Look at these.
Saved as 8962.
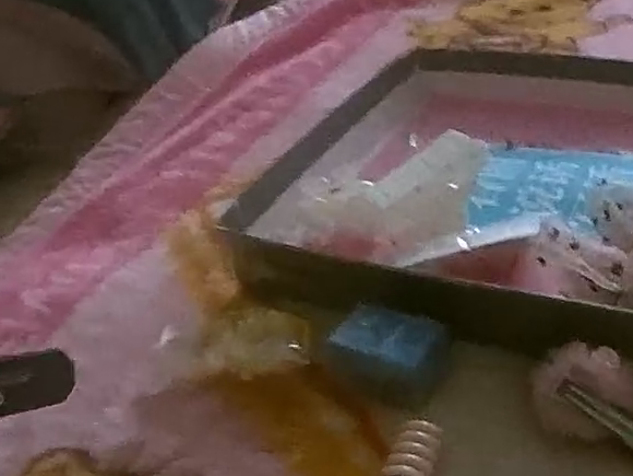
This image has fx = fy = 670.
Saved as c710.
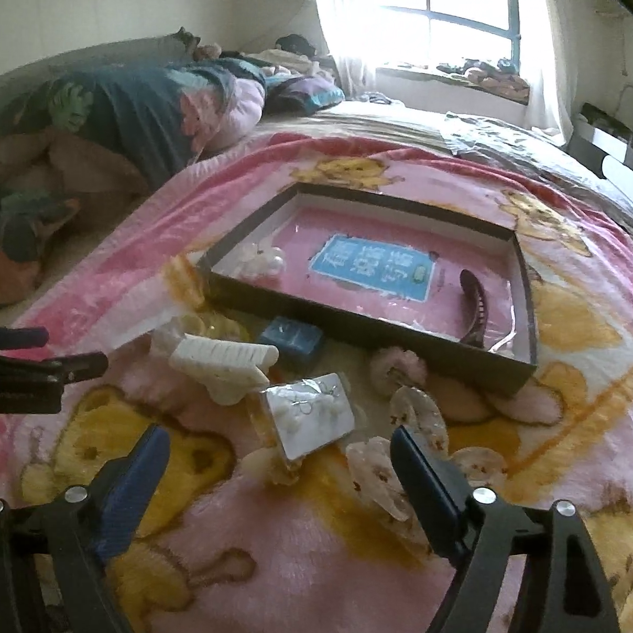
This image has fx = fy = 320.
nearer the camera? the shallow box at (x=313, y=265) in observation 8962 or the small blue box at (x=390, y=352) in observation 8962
The small blue box is nearer.
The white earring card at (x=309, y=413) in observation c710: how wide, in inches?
Maybe 1.6 inches.
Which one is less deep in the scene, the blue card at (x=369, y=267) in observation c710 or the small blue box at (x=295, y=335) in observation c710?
The small blue box sits closer.
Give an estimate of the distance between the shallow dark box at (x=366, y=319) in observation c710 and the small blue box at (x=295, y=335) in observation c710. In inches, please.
Around 2.1 inches, point to point.
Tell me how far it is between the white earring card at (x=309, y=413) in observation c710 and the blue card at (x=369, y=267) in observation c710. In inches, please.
Roughly 7.7 inches in a straight line.
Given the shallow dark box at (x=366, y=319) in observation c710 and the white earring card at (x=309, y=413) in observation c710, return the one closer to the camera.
The white earring card sits closer.
